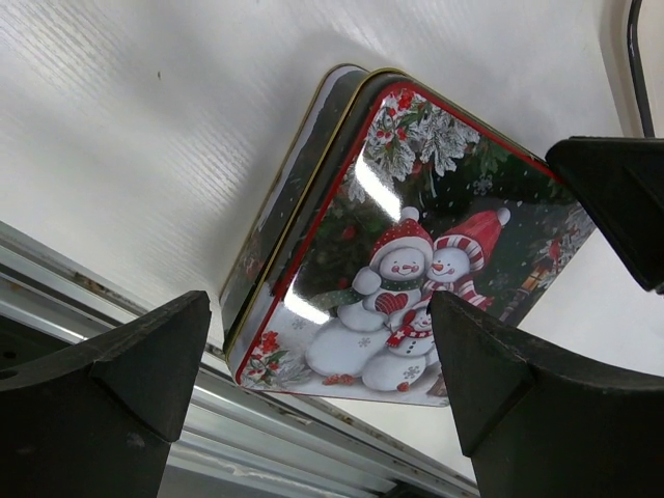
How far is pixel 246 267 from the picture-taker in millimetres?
221

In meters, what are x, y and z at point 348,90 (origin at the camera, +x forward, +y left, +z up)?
(0.171, -0.006, 0.069)

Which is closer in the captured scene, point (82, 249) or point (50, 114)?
point (50, 114)

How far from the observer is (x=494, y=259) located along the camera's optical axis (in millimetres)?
219

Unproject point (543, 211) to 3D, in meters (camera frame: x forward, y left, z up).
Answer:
(0.211, -0.109, 0.023)

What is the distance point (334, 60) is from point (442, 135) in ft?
0.223

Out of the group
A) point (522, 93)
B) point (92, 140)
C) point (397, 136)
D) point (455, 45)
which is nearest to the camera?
point (397, 136)

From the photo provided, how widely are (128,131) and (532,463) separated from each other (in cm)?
19.8

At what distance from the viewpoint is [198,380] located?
29.8 cm

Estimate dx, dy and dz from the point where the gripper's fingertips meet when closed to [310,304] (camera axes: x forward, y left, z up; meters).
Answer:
(0.044, 0.006, -0.007)

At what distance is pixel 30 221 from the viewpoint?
0.646 feet

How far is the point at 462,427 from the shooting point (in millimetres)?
119

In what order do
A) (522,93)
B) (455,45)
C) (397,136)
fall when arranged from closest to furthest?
(397,136)
(455,45)
(522,93)

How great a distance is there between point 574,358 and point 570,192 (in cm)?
15.5

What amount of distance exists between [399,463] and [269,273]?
0.389 metres

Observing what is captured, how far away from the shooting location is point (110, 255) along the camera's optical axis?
219 mm

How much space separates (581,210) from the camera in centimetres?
22.1

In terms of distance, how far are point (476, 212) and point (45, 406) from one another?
0.180 m

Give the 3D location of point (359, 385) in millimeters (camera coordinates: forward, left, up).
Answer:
(240, -14, -77)

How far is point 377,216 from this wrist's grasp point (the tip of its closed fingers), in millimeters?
50

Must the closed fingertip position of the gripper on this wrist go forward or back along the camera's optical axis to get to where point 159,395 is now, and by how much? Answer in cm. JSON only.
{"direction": "back", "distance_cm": 4.0}

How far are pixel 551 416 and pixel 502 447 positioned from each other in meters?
0.025

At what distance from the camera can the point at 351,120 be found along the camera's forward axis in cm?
16.0

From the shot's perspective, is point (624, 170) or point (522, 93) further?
point (522, 93)

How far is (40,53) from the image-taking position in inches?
6.32

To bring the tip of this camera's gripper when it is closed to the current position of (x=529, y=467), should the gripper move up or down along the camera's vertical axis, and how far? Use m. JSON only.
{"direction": "down", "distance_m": 0.025}

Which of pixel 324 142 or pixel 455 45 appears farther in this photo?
pixel 455 45
